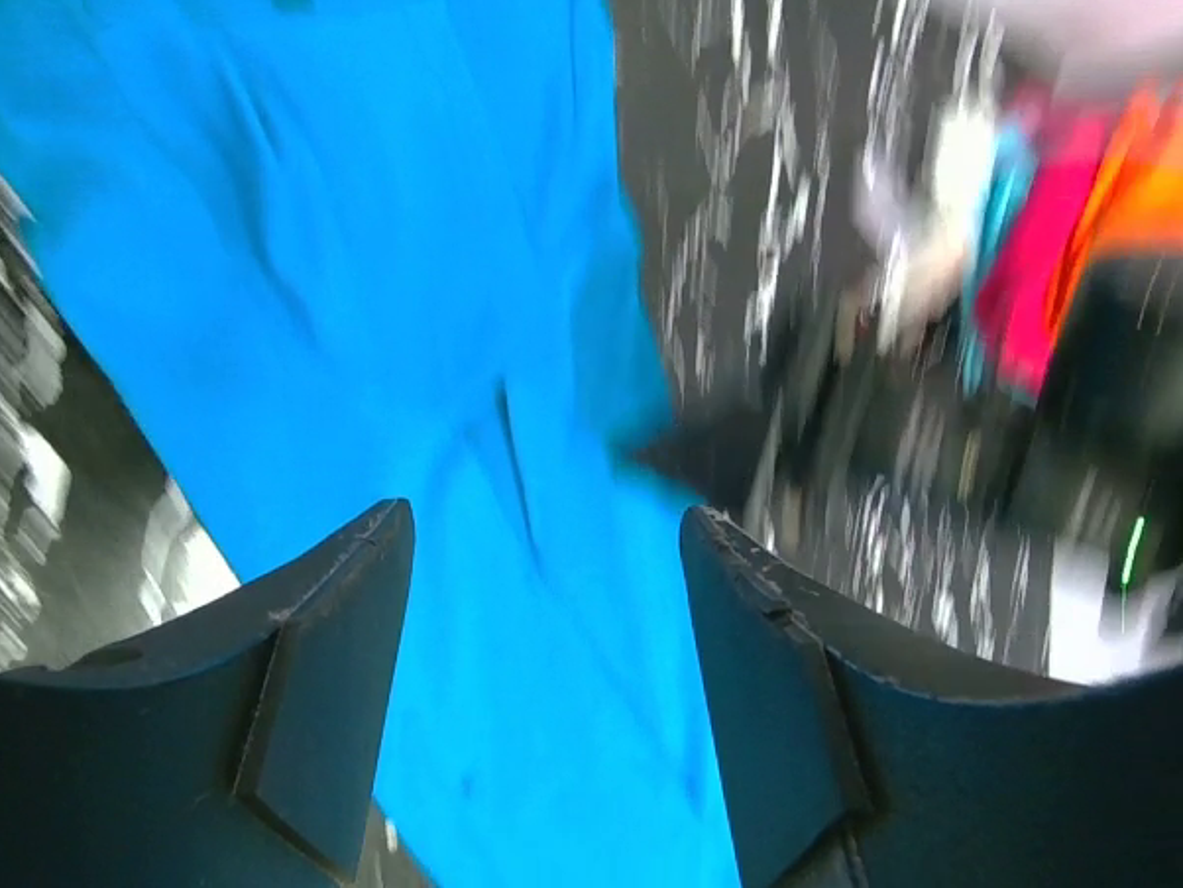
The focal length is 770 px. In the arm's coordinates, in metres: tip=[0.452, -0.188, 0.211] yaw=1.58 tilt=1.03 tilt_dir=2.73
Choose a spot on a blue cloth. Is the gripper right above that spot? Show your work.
Blue cloth: pixel (329, 230)
Spot straight below the gripper: (283, 482)
Gap right in the image: about 0.012 m
Gap up in the image: about 0.099 m
Image right, in the arm's axes = (cos(yaw), sin(yaw)) = (cos(1.58), sin(1.58)) = (-0.009, 1.000)
Image up, in the arm's axes = (-sin(yaw), cos(yaw)) = (-1.000, -0.009)
Move = gap right * image right + gap up * image up = 0.012 * (-0.009, 1.000) + 0.099 * (-1.000, -0.009) = (-0.099, 0.011) m
New position = tip + move = (0.452, -0.188) + (-0.099, 0.011) = (0.353, -0.177) m
Length of the move = sqrt((-0.099)^2 + 0.011^2) = 0.100 m
Lined up (within 0.02 m)? 0.100 >= 0.02, so no
